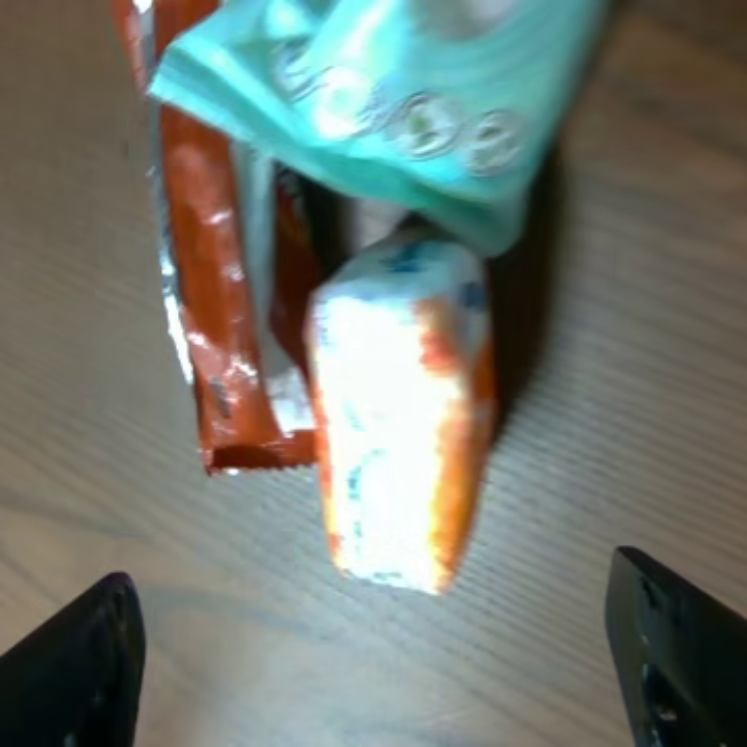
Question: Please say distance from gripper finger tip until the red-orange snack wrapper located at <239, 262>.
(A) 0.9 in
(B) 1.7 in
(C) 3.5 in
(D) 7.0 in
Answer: C

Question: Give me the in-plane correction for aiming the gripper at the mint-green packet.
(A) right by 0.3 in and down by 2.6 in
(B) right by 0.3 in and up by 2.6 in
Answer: B

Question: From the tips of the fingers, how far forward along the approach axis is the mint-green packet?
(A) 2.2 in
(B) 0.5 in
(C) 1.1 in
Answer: A

